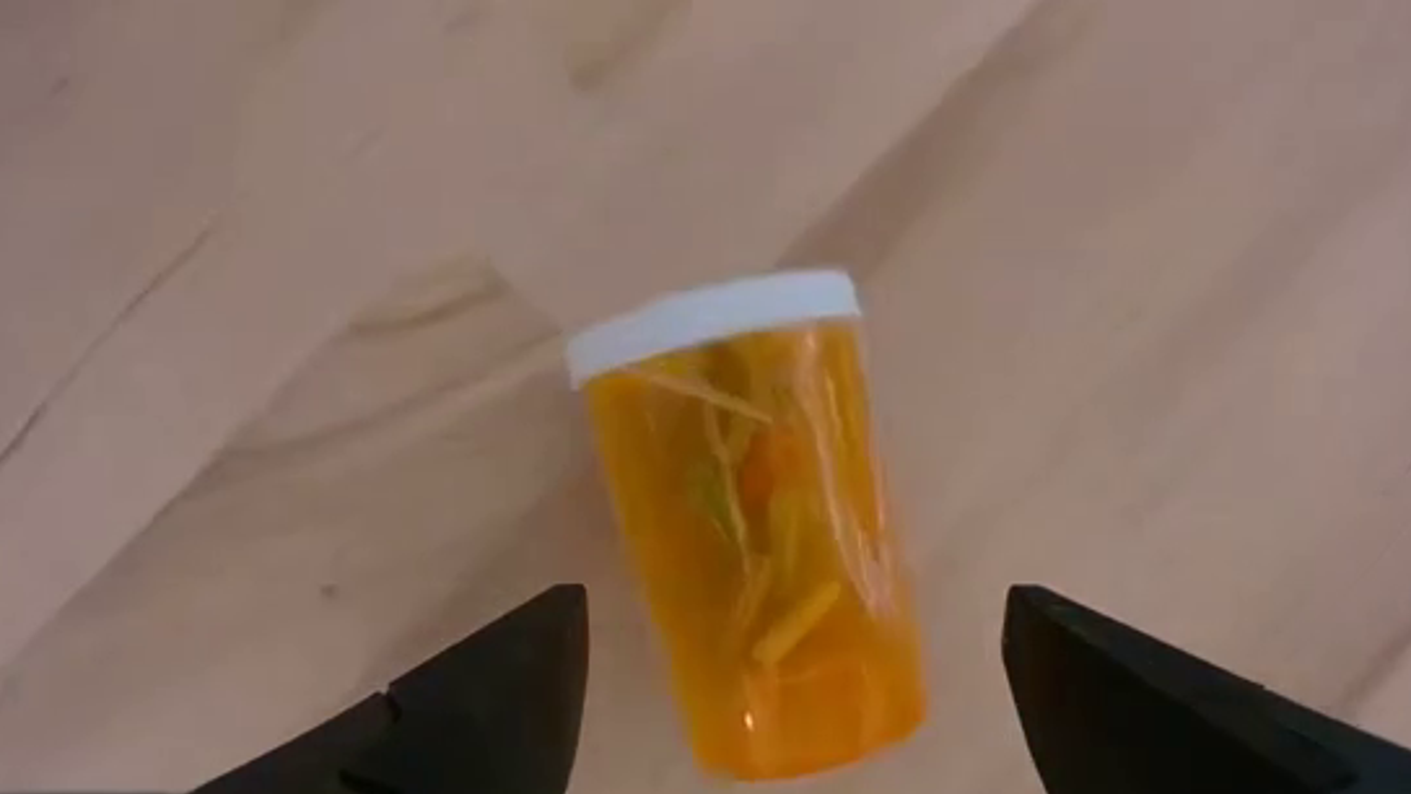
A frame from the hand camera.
[request] Jaw opening for the small orange medicine bottle at pixel (748, 551) (centimetres)? Reply in plain English.
[reply] 3.7 cm, roughly.
[request] what length is the small orange medicine bottle at pixel (748, 551)
Report lengths in centimetres. Reply in plain English.
[reply] Somewhere around 6.9 cm.
[request] depth from camera for the small orange medicine bottle at pixel (748, 551)
Report lengths in centimetres. Reply in plain English.
[reply] 11.5 cm, roughly.
